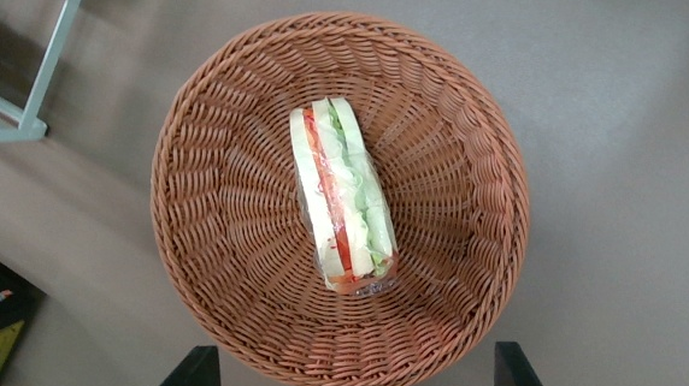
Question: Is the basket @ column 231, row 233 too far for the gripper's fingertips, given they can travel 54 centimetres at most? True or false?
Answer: false

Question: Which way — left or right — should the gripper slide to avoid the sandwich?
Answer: right

